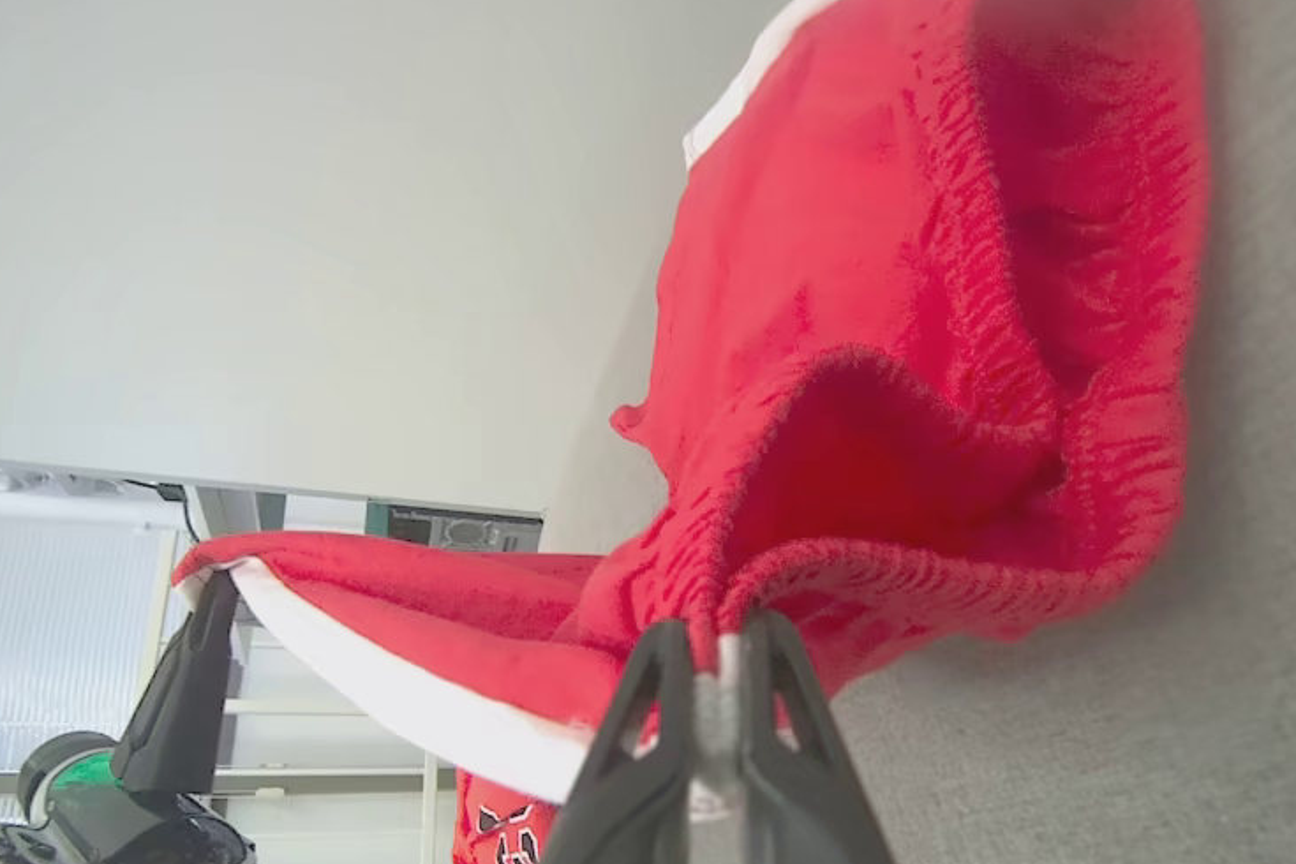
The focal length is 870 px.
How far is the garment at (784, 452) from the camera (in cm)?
14.3
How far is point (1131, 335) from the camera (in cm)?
14.8
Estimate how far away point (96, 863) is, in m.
0.28
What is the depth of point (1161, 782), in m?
0.14
